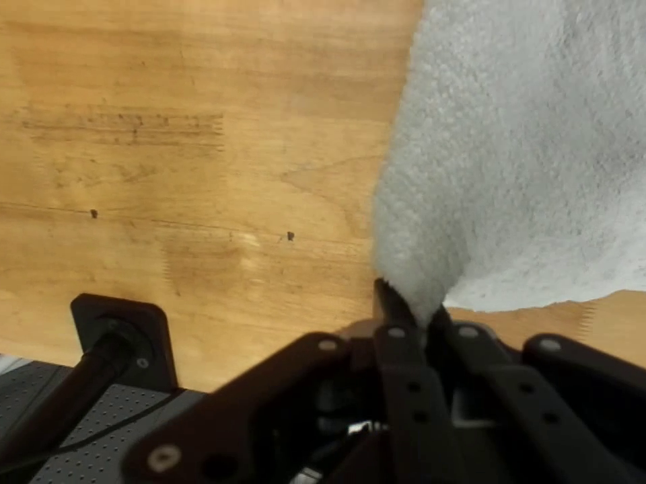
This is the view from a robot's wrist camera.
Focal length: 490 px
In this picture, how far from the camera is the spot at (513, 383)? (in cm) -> around 10.0 centimetres
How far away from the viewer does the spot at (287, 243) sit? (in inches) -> around 12.1 inches
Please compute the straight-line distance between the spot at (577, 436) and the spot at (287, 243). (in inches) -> around 9.3 inches
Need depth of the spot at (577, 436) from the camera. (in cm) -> around 8.3 centimetres
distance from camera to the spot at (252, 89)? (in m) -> around 0.264 metres
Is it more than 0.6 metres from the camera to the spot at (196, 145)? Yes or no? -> no
